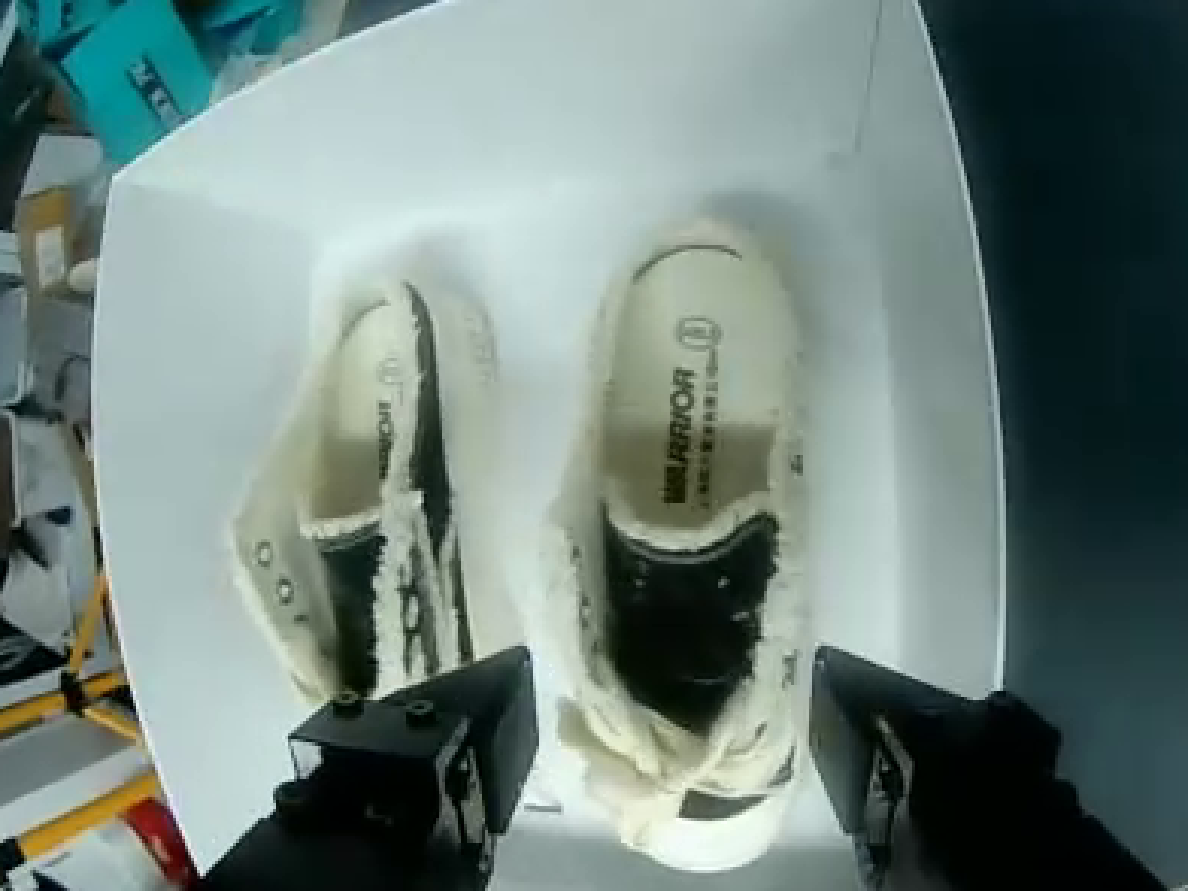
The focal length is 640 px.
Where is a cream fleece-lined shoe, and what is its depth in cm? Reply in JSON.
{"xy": [689, 531], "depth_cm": 18.8}
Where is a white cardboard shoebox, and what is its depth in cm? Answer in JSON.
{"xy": [556, 74], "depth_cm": 18.5}
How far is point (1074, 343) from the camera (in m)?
0.236
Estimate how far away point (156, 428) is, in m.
0.202
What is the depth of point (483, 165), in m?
0.253
